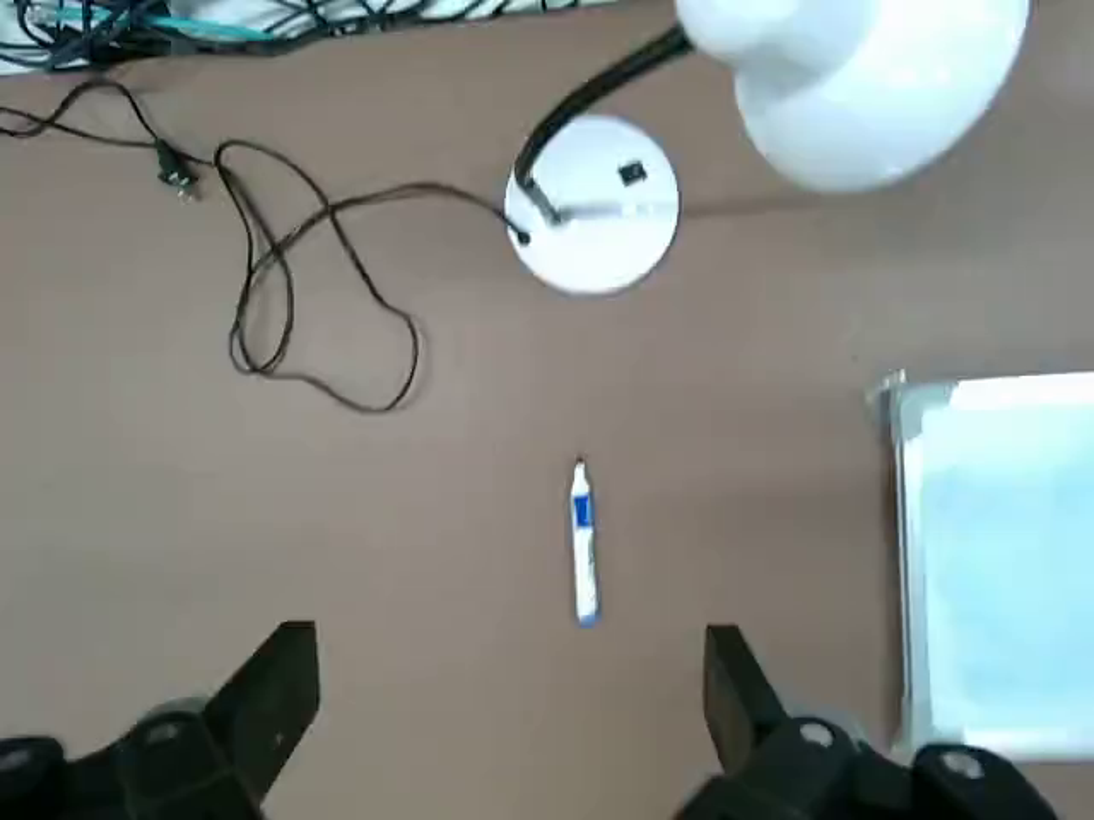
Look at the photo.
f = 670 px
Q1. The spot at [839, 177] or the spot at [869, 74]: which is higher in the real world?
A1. The spot at [869, 74].

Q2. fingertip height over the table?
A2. Roughly 0.393 m.

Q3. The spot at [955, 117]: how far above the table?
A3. Roughly 0.264 m.

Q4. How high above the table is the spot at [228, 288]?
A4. Roughly 0.000 m.

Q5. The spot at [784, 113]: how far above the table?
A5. Roughly 0.256 m.

